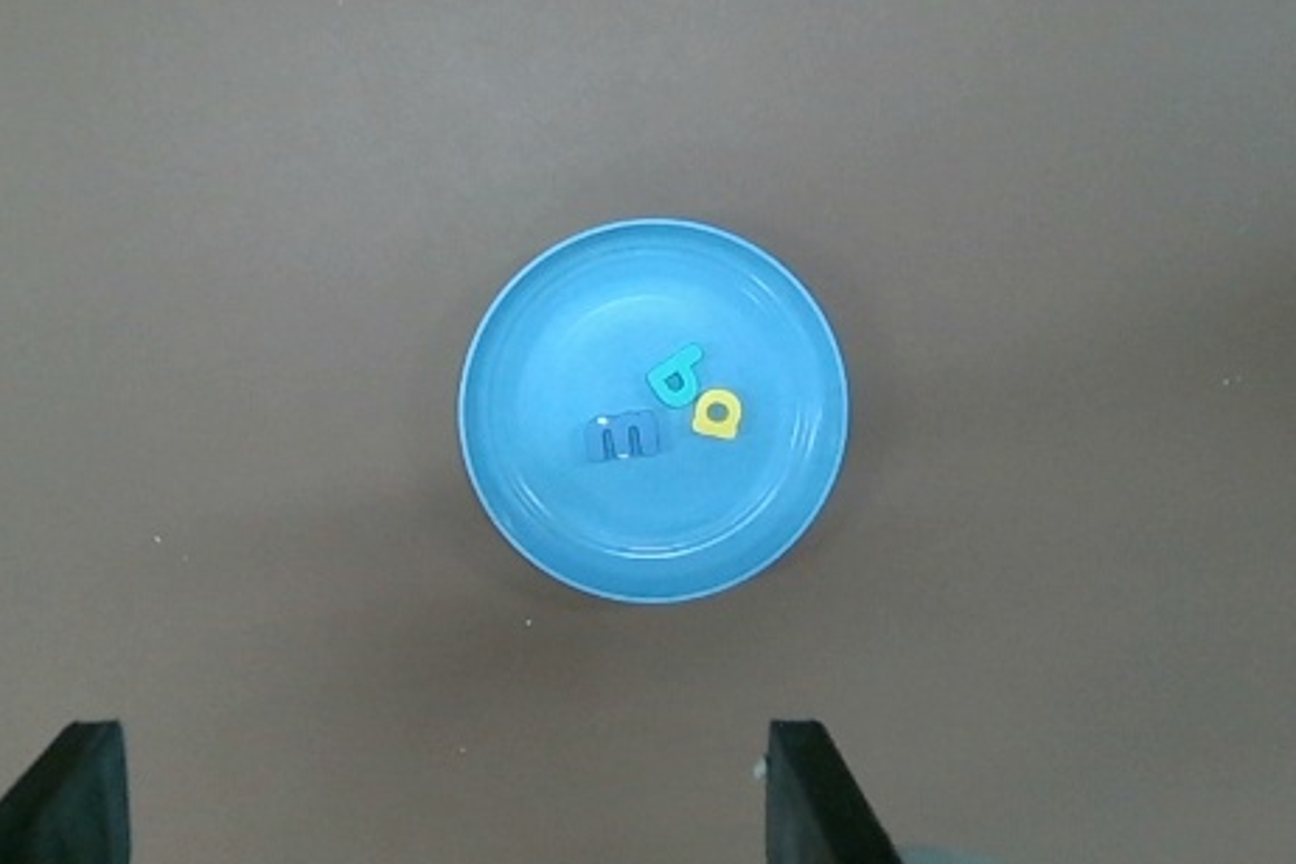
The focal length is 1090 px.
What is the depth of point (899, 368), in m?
0.570
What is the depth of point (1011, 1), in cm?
55.3
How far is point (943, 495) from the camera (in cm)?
57.5
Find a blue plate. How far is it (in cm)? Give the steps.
Location: (652, 380)
Edges: (461, 410), (845, 410)
Span in pixels = 845 - 461 = 384 px
Physical span ~ 19.5 cm
Depth = focal length * physical span / span in pixels = 1090 * 19.5 / 384 = 55.4 cm
